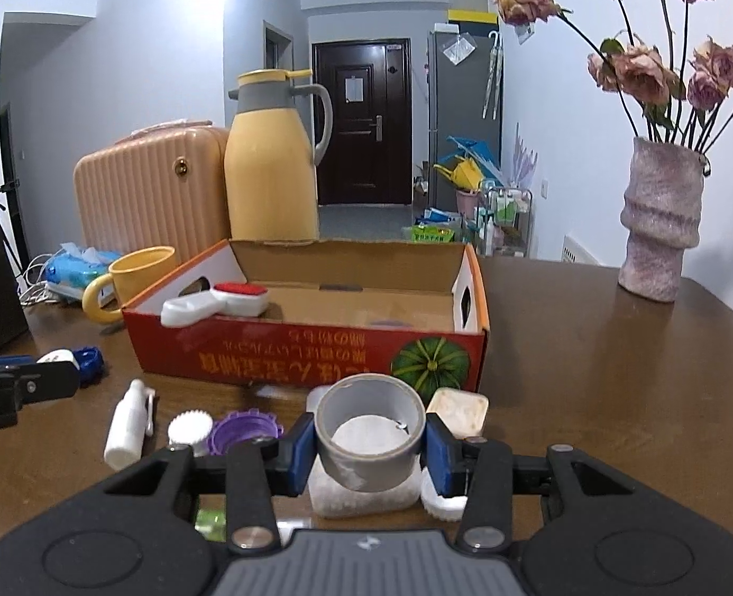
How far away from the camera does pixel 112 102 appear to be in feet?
8.140

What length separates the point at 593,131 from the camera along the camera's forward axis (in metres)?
1.120

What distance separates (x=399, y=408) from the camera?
0.145 meters

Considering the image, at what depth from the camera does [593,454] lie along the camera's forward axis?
0.787ft

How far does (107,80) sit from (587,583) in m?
3.752

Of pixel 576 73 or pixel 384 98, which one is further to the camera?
pixel 384 98

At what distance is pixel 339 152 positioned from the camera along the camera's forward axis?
4.496 m

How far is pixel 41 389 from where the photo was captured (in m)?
0.132

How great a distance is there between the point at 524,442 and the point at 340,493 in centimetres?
14.5

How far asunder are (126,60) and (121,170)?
9.661 feet

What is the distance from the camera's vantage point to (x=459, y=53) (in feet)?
8.209

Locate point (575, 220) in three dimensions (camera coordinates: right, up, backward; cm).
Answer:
(79.5, 31.0, -133.9)

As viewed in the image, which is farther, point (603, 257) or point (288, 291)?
point (603, 257)

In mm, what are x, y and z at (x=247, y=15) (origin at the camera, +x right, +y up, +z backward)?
(-974, 2350, -2519)

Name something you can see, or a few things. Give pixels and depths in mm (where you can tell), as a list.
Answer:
- grey tape roll [369,432]: 143 mm
- white cap [190,429]: 257 mm
- white spray bottle [129,426]: 244 mm
- purple lid [245,432]

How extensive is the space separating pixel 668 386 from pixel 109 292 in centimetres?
69.6

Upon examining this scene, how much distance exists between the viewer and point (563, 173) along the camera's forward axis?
1.457 meters

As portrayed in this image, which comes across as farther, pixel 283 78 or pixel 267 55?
pixel 267 55
